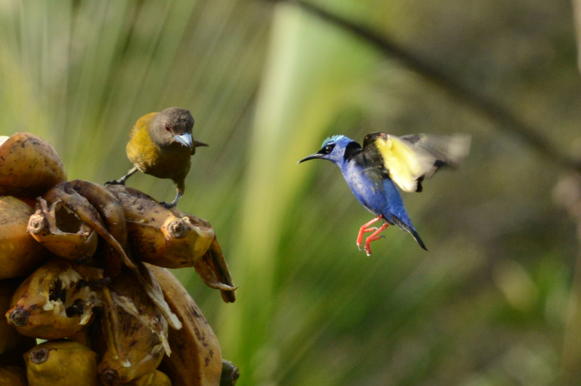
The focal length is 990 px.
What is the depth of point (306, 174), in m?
0.665
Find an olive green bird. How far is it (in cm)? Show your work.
Pixel: (162, 148)
Opposite edges: (161, 204), (176, 107)
Size in pixels = sqrt((176 - 161)^2 + (204 - 107)^2) = 98 px
Physical size: about 7.0 cm
Distance from the camera = focal length * physical size / size in pixels = 990 * 7.0 / 98 = 70.7 cm
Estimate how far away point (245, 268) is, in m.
0.665
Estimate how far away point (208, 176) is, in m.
0.744
